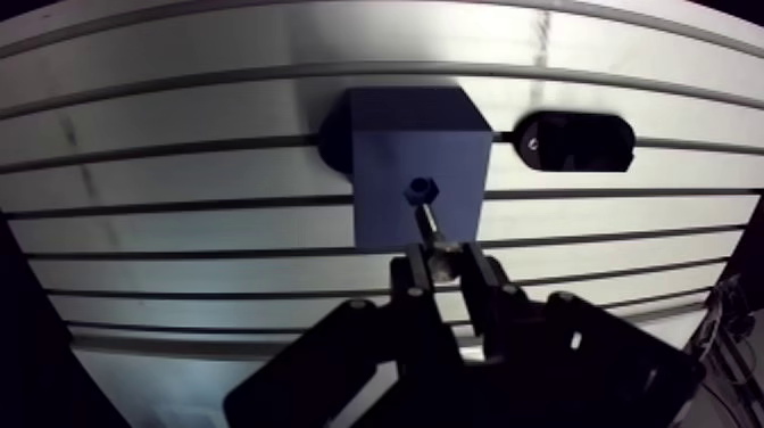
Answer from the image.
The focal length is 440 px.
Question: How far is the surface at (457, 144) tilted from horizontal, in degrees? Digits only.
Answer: 2

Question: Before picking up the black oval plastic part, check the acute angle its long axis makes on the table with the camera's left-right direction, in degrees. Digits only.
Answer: 14

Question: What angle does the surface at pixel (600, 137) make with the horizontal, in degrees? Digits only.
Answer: 73

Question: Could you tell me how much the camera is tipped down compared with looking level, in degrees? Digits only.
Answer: 54

